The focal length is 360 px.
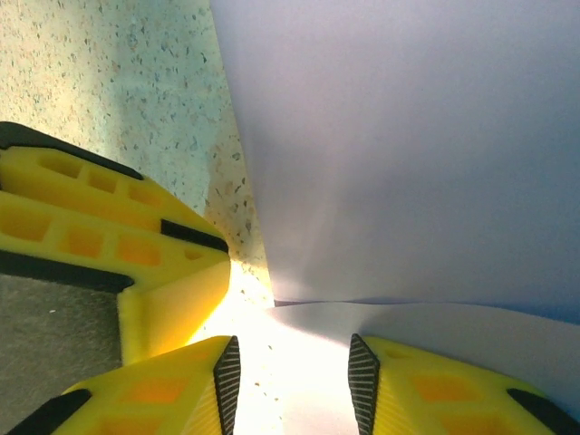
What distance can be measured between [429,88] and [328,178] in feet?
0.100

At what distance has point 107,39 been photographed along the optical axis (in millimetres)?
142

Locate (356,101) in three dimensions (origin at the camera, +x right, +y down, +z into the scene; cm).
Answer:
(1.4, -2.7, 7.9)

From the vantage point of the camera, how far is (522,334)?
67mm

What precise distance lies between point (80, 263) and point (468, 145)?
0.078 metres

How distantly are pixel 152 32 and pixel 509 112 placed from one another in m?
0.115

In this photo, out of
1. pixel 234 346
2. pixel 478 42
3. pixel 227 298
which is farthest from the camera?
pixel 227 298

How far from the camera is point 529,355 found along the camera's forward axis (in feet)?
0.220

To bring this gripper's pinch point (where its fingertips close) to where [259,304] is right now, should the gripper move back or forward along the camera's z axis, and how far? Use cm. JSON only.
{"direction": "forward", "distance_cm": 2.3}

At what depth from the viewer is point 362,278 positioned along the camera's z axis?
0.088 m

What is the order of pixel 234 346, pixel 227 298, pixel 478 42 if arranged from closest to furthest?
pixel 478 42
pixel 234 346
pixel 227 298

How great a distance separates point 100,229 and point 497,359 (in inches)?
3.54

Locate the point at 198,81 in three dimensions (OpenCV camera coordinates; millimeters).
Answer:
(-29, -44, 111)

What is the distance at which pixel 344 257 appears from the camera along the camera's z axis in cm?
9.0

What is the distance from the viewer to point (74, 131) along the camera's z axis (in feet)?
0.600

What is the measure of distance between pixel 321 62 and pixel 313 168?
25 mm

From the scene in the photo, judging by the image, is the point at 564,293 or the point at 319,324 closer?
the point at 564,293

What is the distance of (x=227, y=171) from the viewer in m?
0.112

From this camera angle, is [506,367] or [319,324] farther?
[319,324]

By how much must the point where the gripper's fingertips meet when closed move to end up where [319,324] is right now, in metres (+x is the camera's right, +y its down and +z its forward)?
(0.007, -0.005, 0.008)

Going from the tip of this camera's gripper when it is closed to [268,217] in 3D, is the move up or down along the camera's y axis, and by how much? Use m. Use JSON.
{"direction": "up", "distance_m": 0.036}

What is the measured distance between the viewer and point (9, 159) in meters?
0.085

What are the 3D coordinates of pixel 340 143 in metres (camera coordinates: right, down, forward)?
(0.012, -0.018, 0.084)

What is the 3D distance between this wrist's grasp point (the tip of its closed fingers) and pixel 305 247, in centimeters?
2.8

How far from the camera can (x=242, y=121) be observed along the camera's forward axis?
0.337 feet

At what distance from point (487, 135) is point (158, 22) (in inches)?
4.32

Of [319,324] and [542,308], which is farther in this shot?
[319,324]
